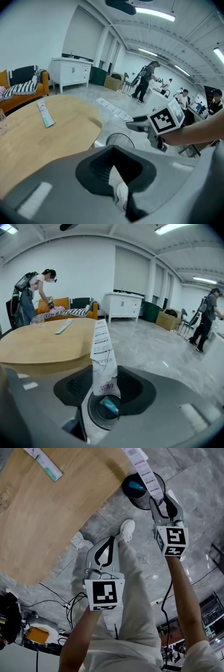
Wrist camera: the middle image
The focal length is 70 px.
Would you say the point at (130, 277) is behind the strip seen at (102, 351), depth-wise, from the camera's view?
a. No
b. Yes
b.
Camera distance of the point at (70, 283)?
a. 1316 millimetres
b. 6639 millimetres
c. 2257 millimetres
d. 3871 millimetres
a.
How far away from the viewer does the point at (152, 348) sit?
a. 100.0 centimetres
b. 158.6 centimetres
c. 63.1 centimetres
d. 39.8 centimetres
a.
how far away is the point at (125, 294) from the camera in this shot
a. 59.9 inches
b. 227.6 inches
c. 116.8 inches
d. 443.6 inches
a.
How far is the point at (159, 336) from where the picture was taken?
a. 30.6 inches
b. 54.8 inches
b.
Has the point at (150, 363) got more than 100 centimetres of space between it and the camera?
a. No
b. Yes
a.
